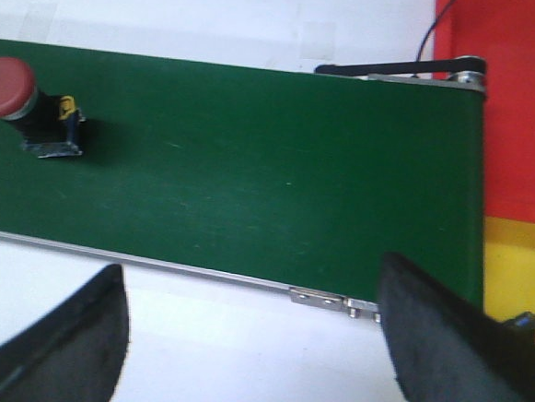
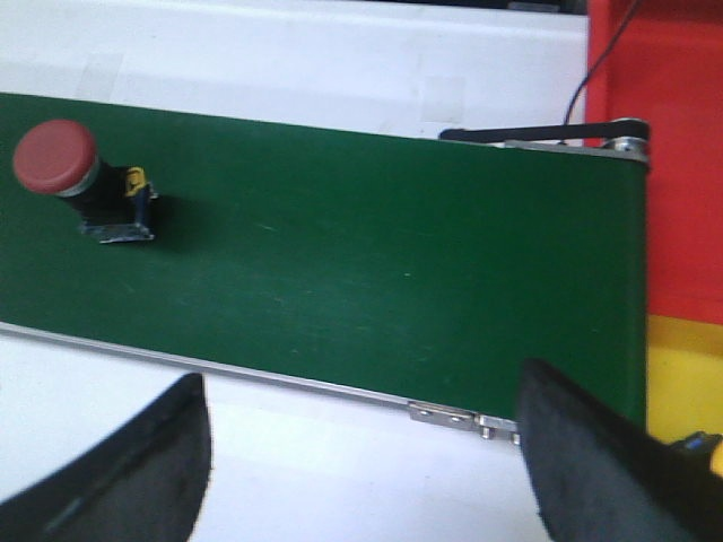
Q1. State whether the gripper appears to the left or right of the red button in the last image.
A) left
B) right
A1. B)

